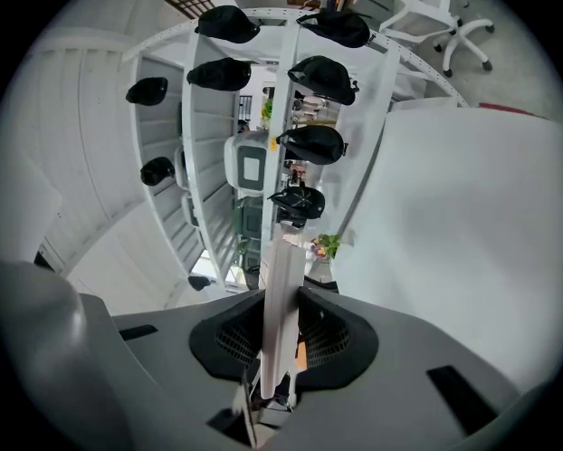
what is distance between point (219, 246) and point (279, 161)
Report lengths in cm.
90.2 cm
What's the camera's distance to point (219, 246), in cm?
113.5 cm
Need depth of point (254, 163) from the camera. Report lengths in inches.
25.1 in
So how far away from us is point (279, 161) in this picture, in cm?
58.0 cm
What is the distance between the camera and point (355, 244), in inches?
18.0 in
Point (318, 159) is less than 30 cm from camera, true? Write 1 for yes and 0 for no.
0
